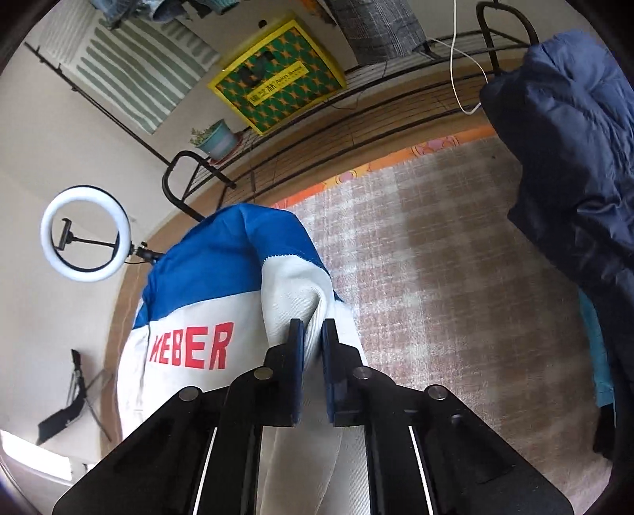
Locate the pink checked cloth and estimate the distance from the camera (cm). (x=455, y=277), 15 centimeters
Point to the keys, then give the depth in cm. not in this picture
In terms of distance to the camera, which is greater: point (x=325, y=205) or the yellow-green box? the yellow-green box
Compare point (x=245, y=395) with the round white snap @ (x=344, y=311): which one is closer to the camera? no round white snap in this image
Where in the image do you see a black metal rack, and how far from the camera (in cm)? (x=356, y=115), 83 centimeters
